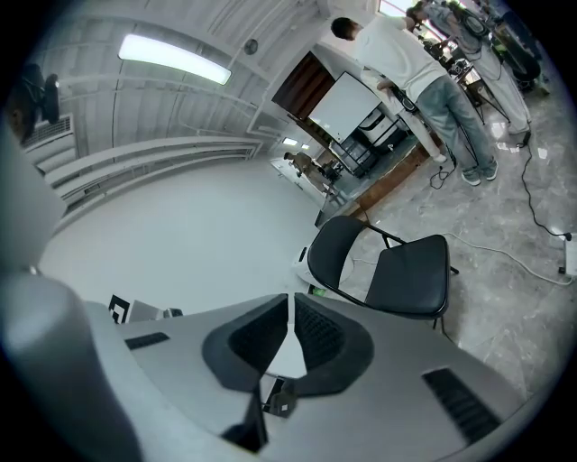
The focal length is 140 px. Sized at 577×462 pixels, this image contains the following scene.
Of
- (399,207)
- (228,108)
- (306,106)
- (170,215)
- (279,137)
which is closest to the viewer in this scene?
(170,215)

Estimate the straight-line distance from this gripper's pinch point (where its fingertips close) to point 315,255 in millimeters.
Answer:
565

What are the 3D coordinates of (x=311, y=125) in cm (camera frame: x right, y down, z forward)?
(58.2, -258.3, 302.2)

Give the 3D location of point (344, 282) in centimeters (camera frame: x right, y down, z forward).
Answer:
(63.6, 64.2, 142.1)

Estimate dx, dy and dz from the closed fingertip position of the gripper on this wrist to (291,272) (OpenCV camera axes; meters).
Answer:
(0.045, 0.577, 1.682)

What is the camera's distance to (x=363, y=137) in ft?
8.284

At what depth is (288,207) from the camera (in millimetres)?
2737

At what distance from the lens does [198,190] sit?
1657mm

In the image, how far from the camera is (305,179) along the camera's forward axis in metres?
4.553

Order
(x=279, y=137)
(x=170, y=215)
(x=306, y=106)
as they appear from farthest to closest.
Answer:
(x=279, y=137)
(x=306, y=106)
(x=170, y=215)

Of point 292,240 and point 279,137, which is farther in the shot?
point 279,137

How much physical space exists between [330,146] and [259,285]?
328.5cm

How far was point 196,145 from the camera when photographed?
5.234 feet

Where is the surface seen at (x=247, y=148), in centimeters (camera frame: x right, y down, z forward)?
(-88.6, -167.2, 263.1)

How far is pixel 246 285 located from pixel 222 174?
6.135ft

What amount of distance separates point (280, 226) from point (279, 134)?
9.443 ft

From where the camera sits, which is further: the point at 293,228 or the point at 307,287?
the point at 293,228

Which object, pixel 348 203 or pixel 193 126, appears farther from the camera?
pixel 348 203

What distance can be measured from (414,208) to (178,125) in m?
3.194

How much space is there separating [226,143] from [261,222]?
62.13 inches

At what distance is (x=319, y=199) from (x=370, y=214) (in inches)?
87.89

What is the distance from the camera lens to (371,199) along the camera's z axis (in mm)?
2097

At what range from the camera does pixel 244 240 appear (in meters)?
1.662

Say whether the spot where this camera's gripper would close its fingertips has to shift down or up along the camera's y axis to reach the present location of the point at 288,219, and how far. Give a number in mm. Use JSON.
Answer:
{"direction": "up", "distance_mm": 177}

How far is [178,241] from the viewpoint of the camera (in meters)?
1.150

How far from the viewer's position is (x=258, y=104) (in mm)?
1993

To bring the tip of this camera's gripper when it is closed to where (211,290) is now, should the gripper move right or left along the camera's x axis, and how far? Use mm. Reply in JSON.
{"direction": "left", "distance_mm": 703}
